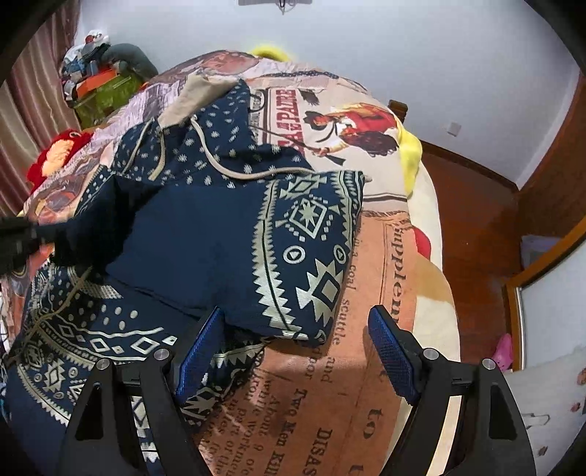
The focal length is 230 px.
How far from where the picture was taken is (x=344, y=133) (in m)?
0.308

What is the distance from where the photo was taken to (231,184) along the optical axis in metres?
0.233

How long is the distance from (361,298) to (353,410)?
0.080m

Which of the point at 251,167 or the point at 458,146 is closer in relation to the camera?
the point at 251,167

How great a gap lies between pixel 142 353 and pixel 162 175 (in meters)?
0.231

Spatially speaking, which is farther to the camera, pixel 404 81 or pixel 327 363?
pixel 404 81

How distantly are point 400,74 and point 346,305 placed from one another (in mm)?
1438

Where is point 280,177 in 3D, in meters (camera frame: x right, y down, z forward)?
(-0.015, -0.071, 0.218)

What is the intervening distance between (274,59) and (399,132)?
116.7 centimetres

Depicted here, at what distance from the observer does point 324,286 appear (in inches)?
5.03

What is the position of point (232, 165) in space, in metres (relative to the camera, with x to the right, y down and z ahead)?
(-0.072, -0.093, 0.238)

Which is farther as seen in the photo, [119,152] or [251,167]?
[119,152]

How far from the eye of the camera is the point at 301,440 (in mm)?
103

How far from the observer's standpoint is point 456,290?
79.8 centimetres

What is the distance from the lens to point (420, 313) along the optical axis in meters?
0.156

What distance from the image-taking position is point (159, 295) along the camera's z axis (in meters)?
0.154

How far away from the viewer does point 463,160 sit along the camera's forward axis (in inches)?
49.49

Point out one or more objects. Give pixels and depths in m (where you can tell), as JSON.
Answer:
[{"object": "pale drawstring", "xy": [218, 166], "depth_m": 0.237}, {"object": "bed", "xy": [432, 227], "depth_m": 0.331}, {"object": "red plush toy", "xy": [58, 154]}, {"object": "hoodie", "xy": [204, 234]}, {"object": "blanket", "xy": [366, 366], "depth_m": 0.130}]
